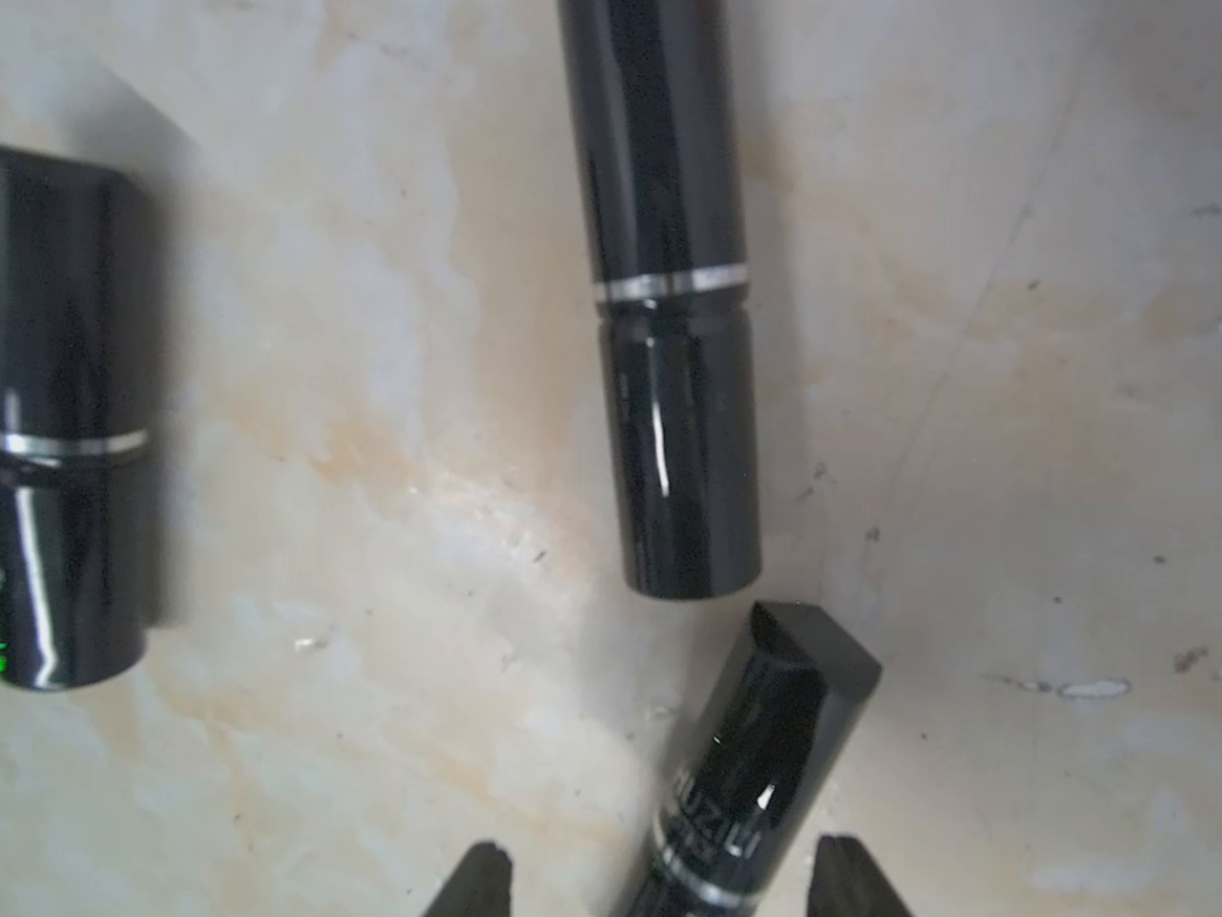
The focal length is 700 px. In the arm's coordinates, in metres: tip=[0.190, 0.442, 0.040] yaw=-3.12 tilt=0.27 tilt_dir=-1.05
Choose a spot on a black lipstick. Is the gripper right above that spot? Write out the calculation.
Black lipstick: pixel (735, 817)
Going straight down, the gripper lands at: (675, 785)
Offset right in the image ≈ 0.009 m
Offset up in the image ≈ -0.001 m
Image right, in the arm's axes = (cos(yaw), sin(yaw)) = (cos(-3.12), sin(-3.12)) = (-1.000, -0.022)
Image up, in the arm's axes = (-sin(yaw), cos(yaw)) = (0.022, -1.000)
Move = offset right × image right + offset up × image up = 0.009 × (-1.000, -0.022) + (-0.001) × (0.022, -1.000) = (-0.009, 0.001) m
Target = tip + move = (0.190, 0.442) + (-0.009, 0.001) = (0.181, 0.443) m
Distance to move = √((-0.009)² + 0.001²) = 0.009 m
Lined up (within 0.02 m)? 0.009 < 0.02, so yes
